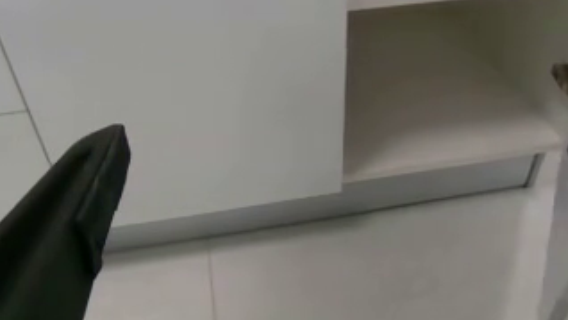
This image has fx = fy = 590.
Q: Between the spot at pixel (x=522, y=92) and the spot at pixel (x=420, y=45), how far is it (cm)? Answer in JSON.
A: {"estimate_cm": 21}
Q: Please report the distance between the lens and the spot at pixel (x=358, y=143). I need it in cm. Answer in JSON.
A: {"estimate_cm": 93}
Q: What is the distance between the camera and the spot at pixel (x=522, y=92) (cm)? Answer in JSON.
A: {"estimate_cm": 99}
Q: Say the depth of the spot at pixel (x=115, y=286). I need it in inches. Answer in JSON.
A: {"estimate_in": 35}
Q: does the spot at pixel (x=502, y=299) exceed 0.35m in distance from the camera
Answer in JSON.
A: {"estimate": true}
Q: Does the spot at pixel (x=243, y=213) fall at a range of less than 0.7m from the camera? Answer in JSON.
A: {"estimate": false}
